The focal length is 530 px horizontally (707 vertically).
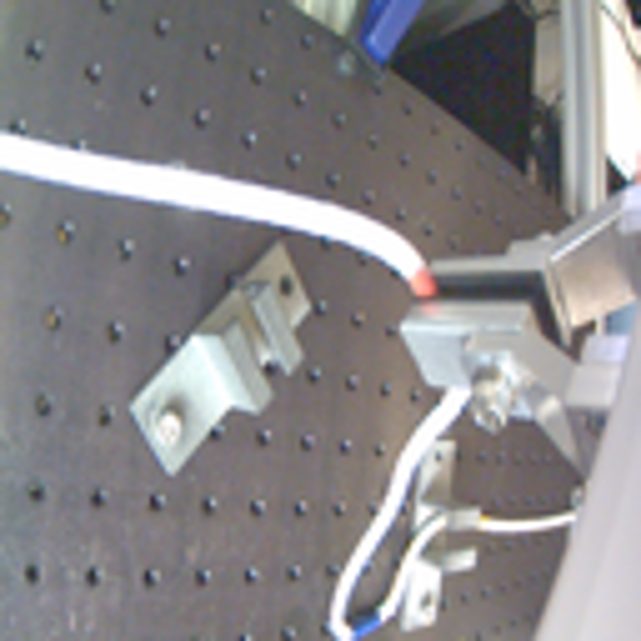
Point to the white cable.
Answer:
(202, 197)

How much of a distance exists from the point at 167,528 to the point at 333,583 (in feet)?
0.321

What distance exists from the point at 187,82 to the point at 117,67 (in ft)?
0.105

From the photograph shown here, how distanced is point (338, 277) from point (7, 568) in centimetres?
18.2

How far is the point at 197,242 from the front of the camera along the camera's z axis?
220mm

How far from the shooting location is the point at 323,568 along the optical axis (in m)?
0.261

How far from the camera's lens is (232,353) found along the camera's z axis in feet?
0.652

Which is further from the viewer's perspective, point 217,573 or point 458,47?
point 458,47

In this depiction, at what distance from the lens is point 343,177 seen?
0.269 metres

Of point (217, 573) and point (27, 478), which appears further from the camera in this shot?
point (217, 573)

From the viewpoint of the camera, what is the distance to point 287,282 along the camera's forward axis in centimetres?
24.9

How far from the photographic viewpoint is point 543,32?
47.04 inches

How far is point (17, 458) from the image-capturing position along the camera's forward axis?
173 mm

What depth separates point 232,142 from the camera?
0.230 m

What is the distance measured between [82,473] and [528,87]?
1046mm

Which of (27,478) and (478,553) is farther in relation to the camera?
(478,553)

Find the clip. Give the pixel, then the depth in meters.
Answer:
[222,373], 0.215 meters

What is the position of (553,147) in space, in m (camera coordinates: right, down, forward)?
(0.660, -0.358, 1.337)

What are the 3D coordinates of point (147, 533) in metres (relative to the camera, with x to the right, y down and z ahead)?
(-0.070, 0.067, 0.204)
